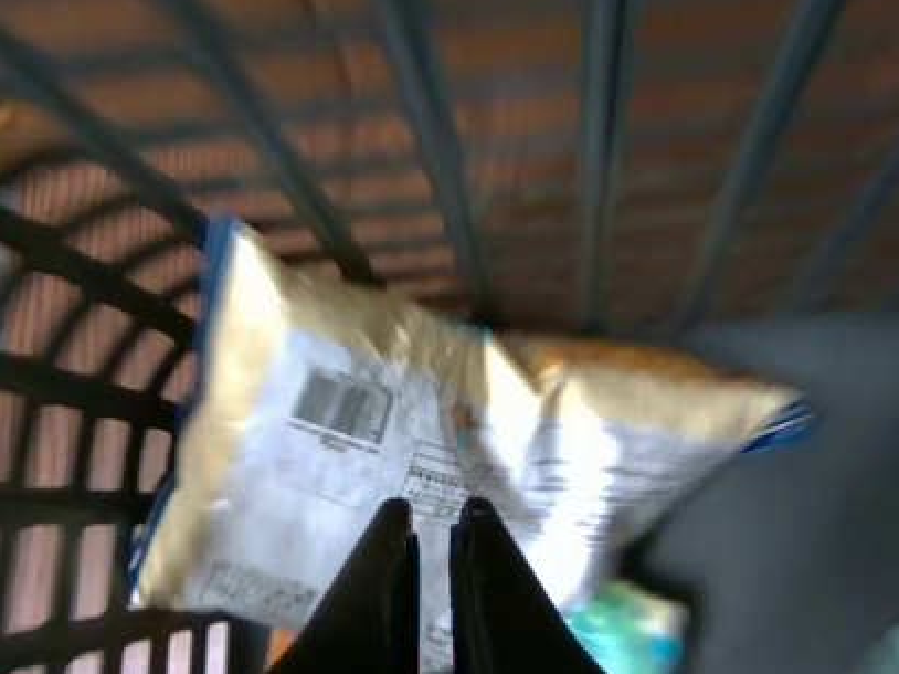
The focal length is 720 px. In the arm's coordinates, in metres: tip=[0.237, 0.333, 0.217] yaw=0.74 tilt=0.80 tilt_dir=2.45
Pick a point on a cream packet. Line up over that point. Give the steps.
Cream packet: at (369, 403)
Spot straight below the gripper: (494, 539)
Gap right in the picture ≈ -0.029 m
Gap up in the picture ≈ 0.036 m
Picture right, in the arm's axes = (cos(yaw), sin(yaw)) = (cos(0.74), sin(0.74)) = (0.738, 0.674)
Picture up, in the arm's axes = (-sin(yaw), cos(yaw)) = (-0.674, 0.738)
Move = gap right * picture right + gap up * picture up = -0.029 * (0.738, 0.674) + 0.036 * (-0.674, 0.738) = (-0.046, 0.007) m
New position = tip + move = (0.237, 0.333) + (-0.046, 0.007) = (0.191, 0.340) m
Length of the move = sqrt((-0.046)^2 + 0.007^2) = 0.047 m
Lined up already (within 0.02 m)? 0.047 >= 0.02, so no
